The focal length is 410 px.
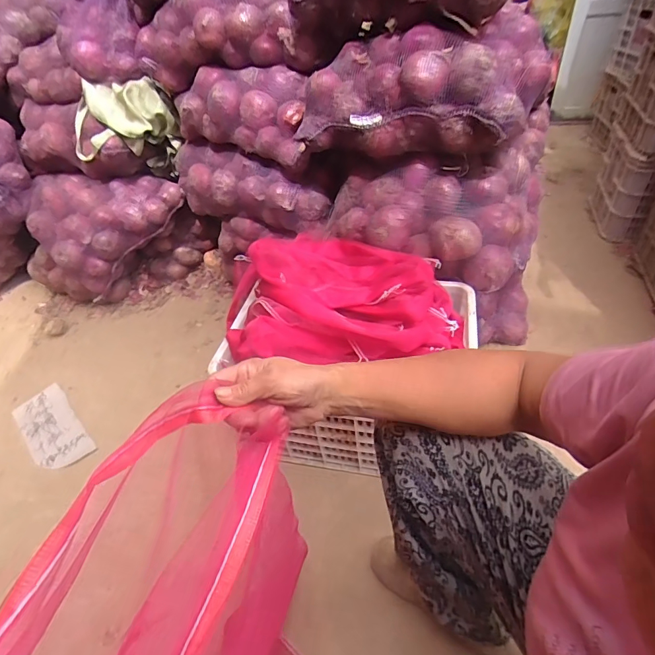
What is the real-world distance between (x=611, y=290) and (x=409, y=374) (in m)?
1.106

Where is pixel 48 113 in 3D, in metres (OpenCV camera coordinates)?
(-0.855, -0.656, 1.260)

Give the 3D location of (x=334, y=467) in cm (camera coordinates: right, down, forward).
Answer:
(1.6, 31.6, 93.1)

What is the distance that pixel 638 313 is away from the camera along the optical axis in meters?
1.157

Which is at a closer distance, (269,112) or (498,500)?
(498,500)

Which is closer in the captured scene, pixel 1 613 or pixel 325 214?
pixel 1 613

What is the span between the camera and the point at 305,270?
826 millimetres

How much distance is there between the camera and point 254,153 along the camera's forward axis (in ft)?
3.397

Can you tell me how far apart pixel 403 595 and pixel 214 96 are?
115.3cm

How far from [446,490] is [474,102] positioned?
63.9 centimetres

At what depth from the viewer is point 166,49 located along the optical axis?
3.289ft

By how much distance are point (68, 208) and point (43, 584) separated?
1.263m

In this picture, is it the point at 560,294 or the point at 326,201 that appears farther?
the point at 560,294

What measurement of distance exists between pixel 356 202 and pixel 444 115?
0.935ft

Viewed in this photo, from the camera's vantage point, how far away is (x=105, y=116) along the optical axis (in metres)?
1.140

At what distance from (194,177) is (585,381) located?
111.7cm

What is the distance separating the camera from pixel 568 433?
1.115 ft

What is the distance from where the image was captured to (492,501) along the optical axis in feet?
1.465

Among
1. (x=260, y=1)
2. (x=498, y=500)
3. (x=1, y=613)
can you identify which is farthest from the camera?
(x=260, y=1)

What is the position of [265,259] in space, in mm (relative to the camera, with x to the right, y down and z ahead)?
(-119, -131, 792)

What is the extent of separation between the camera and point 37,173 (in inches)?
52.87

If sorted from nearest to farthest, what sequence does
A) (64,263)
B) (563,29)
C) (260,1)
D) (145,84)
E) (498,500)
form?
1. (498,500)
2. (260,1)
3. (145,84)
4. (64,263)
5. (563,29)

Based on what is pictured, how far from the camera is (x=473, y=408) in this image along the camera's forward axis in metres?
0.429
